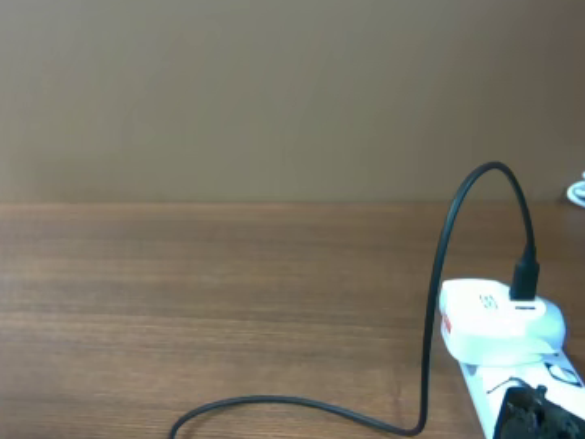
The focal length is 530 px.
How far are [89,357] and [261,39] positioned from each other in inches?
14.39

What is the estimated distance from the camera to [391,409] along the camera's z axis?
34.3cm

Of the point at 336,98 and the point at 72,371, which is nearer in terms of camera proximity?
the point at 72,371

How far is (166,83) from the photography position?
1.904 ft

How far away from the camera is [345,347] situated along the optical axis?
39.8cm

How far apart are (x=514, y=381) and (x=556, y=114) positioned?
378 mm

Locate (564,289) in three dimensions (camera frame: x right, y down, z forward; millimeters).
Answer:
(234, 60, 476)

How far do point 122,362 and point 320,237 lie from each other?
25.4cm

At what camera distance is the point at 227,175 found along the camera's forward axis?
2.070ft

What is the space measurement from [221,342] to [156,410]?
0.08 m

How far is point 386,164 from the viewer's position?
625 mm

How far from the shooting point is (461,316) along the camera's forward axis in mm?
344

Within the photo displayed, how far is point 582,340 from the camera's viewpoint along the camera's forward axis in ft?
1.35

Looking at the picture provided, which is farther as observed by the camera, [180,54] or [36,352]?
[180,54]

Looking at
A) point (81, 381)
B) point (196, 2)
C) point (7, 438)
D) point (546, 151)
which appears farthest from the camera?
point (546, 151)

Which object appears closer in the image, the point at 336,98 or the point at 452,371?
the point at 452,371

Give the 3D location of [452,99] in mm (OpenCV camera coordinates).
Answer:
(174, -132, 593)

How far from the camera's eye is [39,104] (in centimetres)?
58.9

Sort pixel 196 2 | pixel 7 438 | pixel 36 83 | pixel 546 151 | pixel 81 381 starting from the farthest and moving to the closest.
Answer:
1. pixel 546 151
2. pixel 36 83
3. pixel 196 2
4. pixel 81 381
5. pixel 7 438

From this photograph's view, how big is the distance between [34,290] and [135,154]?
8.53 inches

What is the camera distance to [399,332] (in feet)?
1.36

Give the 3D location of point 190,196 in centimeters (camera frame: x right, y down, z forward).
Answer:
(-12.7, -2.8, 64.3)

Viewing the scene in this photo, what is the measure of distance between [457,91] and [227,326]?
1.194 feet
